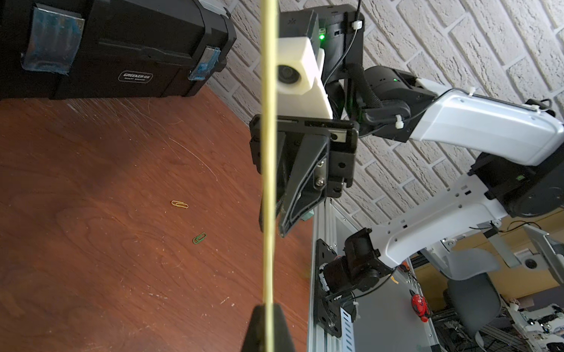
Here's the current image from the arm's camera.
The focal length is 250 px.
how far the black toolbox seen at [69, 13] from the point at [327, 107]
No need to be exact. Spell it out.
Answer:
Twenty-eight centimetres.
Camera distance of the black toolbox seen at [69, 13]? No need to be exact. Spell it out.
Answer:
Twenty-four centimetres.
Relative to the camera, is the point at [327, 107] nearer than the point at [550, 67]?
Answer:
Yes.
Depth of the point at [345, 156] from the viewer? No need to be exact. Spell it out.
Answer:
Twenty-three centimetres.
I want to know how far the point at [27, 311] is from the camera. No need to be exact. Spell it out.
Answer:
Twenty-two centimetres.
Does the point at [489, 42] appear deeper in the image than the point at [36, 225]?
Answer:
Yes.
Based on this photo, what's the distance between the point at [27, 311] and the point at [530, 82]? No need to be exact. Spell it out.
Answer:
Ninety-one centimetres.
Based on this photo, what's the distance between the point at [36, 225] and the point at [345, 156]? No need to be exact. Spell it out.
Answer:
Thirty-two centimetres.
